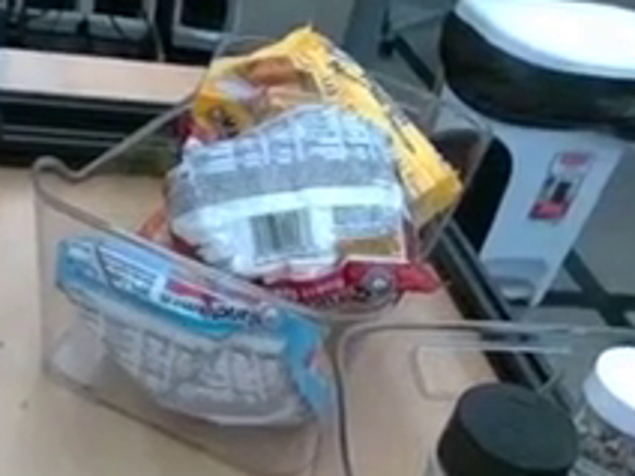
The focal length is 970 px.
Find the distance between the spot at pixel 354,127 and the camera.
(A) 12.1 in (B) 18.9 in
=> (B)
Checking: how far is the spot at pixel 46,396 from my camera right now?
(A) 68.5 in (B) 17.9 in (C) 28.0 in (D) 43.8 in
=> (B)
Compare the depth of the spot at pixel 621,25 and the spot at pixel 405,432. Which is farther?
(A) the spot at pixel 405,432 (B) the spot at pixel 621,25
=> (B)
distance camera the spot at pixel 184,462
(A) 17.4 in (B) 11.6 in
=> (A)
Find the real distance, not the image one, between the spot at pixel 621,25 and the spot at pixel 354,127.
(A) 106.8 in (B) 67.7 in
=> (B)
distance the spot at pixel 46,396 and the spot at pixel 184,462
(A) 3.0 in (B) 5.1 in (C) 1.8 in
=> (A)
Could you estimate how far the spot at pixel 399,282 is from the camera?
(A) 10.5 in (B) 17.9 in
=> (B)
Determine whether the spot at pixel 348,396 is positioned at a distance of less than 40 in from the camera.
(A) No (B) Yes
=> (B)
